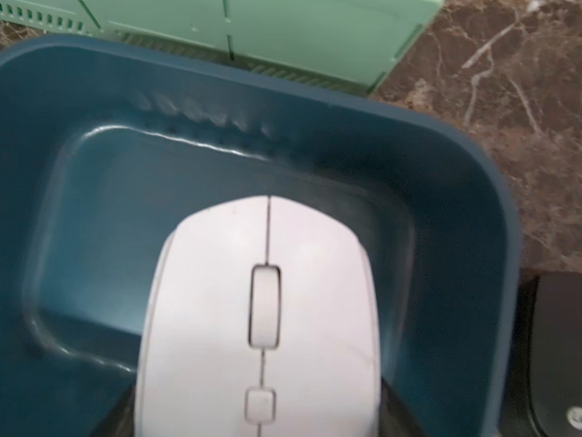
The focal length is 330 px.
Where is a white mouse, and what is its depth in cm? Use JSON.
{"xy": [259, 388], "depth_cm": 7.2}
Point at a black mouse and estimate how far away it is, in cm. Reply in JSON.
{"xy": [568, 402], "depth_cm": 16.1}
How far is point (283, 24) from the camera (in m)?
0.149
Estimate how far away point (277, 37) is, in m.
0.160
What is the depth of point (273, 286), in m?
0.078
